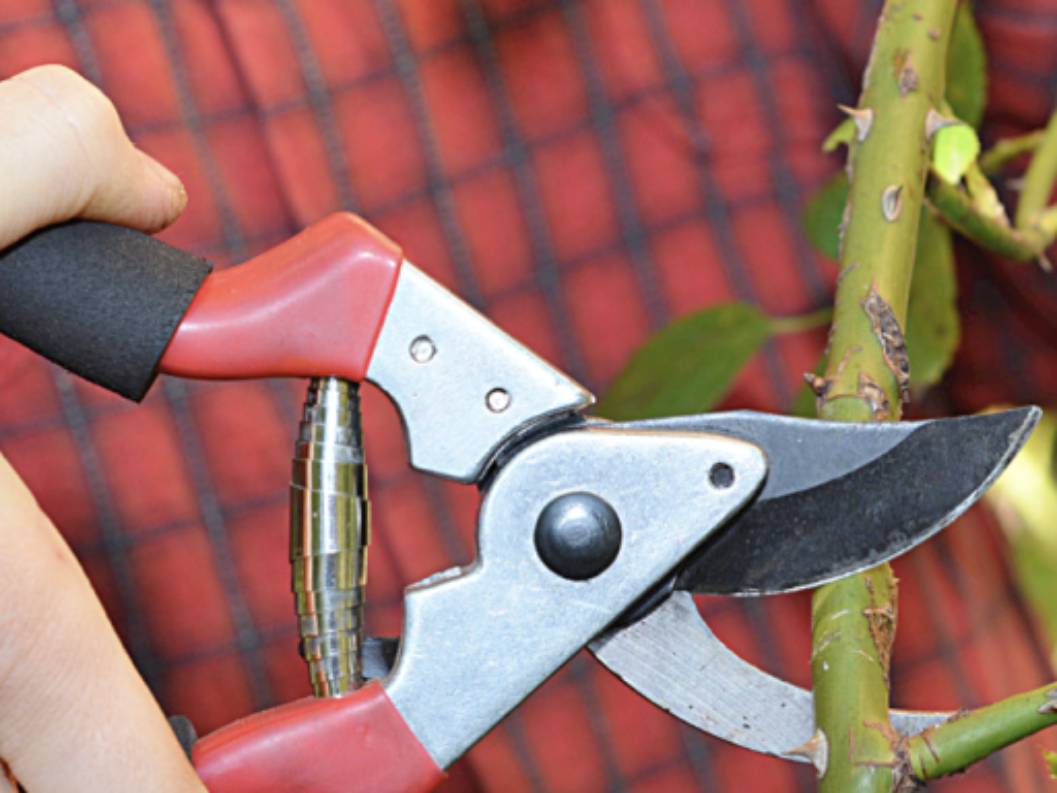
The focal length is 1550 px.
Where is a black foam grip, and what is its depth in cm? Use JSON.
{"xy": [19, 288], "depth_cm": 20.2}
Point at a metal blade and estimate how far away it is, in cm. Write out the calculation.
Location: (843, 492)
Edge pixels: (682, 566), (1037, 422)
Apparent span = √((1037 - 682)² + (566 - 422)²) = 383 px
True span ≈ 5.3 cm
Distance from the camera = focal length × true span / apparent span = 1550 × 5.3 / 383 = 21.4 cm
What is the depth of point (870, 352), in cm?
20.6
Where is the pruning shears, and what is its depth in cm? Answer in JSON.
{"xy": [469, 420], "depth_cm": 21.8}
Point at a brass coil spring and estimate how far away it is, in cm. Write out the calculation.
Location: (329, 533)
Edge pixels: (329, 376), (329, 694)
Apparent span = 694 - 376 = 318 px
True span ≈ 4.4 cm
Distance from the camera = focal length × true span / apparent span = 1550 × 4.4 / 318 = 21.4 cm
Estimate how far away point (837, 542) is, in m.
0.214
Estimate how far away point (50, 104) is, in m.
0.199
